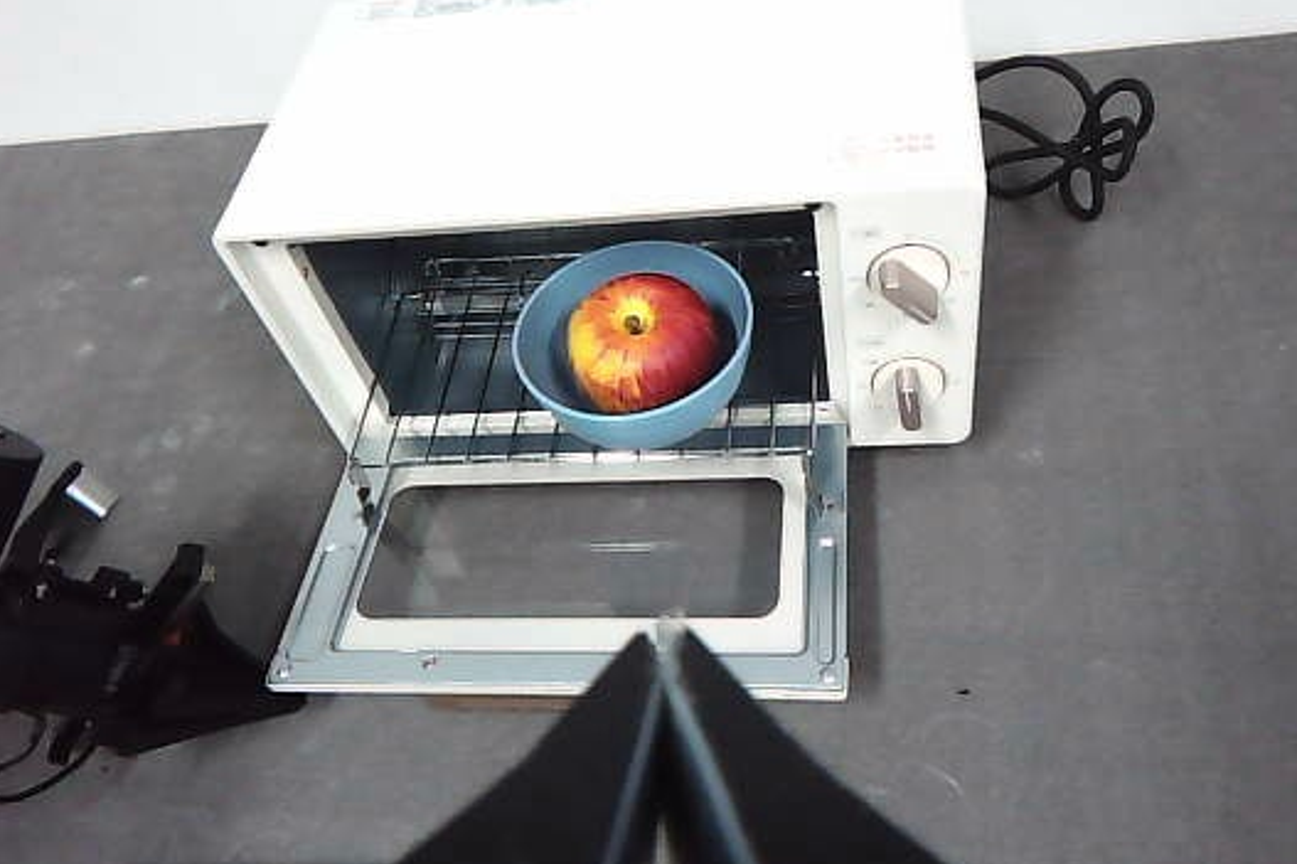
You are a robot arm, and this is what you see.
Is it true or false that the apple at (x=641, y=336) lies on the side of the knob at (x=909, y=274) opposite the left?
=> false
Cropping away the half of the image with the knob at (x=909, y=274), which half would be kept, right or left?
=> left
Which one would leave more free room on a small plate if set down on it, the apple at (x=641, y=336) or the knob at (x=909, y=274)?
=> the knob
